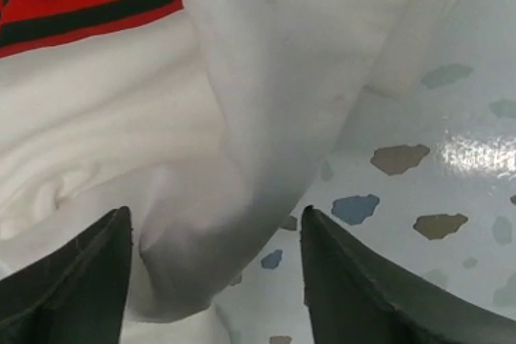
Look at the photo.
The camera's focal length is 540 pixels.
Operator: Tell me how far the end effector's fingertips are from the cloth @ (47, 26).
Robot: about 0.085 m
